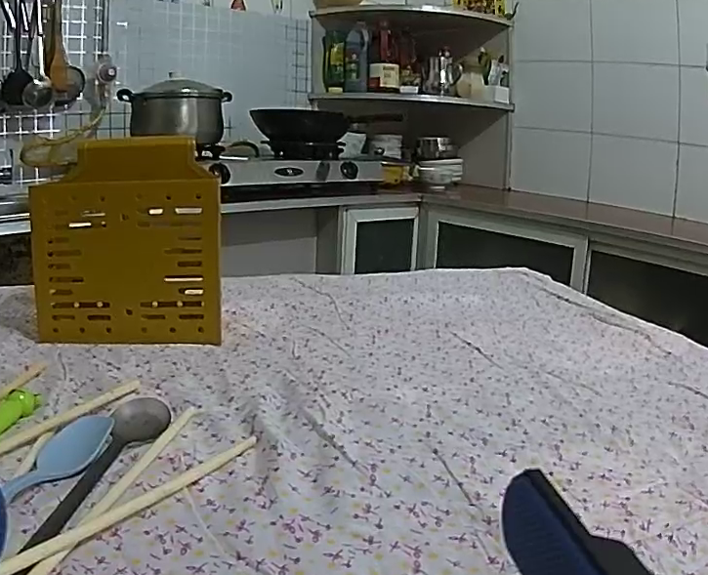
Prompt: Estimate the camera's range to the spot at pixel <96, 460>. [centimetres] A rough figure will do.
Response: 27 cm

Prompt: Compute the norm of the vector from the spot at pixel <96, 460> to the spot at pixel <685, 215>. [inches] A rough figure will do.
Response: 75 in

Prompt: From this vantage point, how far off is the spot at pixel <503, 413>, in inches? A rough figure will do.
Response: 14 in

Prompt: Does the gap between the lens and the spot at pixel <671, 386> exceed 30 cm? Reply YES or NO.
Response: YES

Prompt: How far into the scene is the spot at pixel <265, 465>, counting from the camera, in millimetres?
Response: 291 mm

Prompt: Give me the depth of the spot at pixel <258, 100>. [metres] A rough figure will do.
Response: 2.00 m

